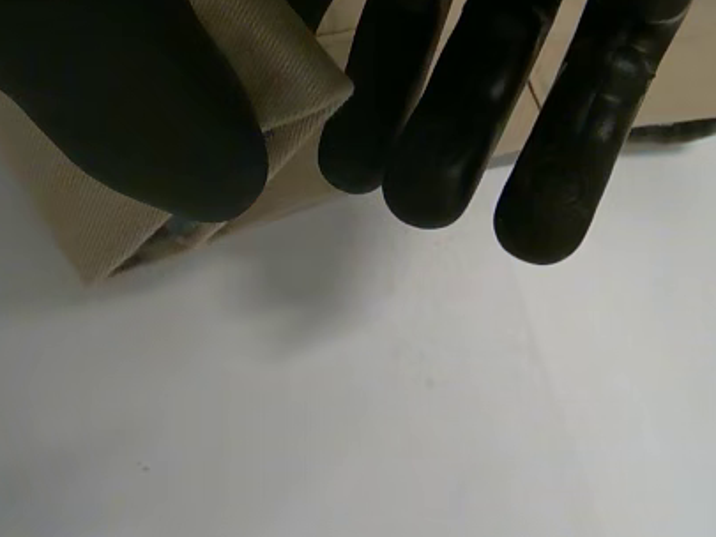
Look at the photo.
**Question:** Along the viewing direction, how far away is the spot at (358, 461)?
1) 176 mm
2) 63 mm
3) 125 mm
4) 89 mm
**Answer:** 1)

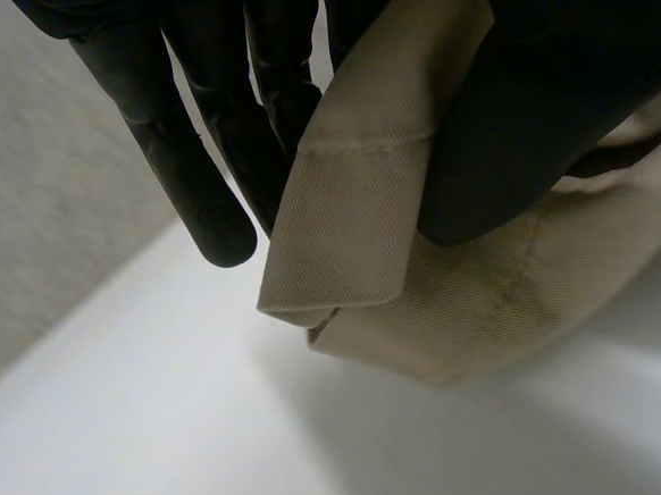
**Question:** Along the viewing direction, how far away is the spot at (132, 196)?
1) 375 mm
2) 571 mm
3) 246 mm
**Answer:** 2)

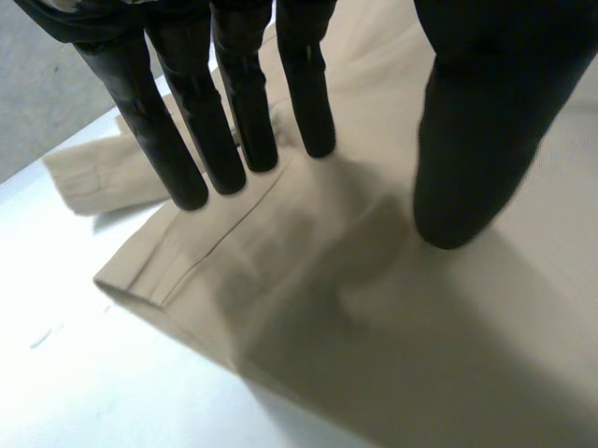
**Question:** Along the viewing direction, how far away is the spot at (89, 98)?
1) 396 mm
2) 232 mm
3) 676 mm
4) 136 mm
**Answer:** 3)

